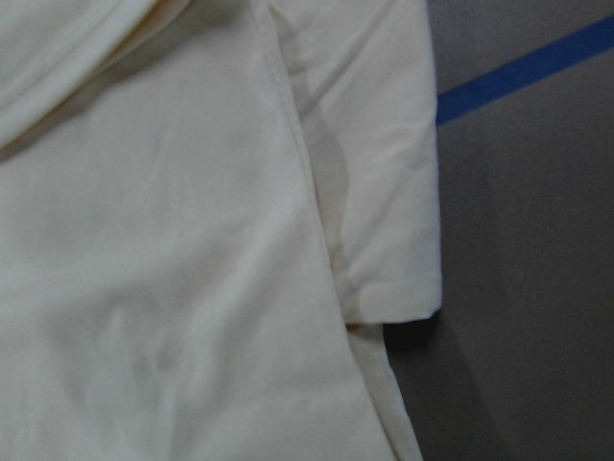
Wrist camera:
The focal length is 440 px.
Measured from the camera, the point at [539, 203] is 147 mm away.
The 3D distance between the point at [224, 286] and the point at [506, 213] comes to 103 mm.
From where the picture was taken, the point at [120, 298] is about 174 mm away.
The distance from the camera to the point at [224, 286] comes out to 166 mm.
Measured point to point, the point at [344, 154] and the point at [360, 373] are 78 mm apart.
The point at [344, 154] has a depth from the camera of 160 mm.
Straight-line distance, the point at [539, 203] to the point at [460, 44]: 61 mm.
